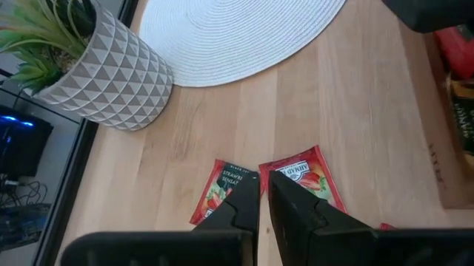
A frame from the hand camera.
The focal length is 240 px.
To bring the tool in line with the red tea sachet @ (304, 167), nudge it right.
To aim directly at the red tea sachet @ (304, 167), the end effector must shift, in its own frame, down.
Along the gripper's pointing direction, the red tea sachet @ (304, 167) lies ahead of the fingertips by 0.112 metres.
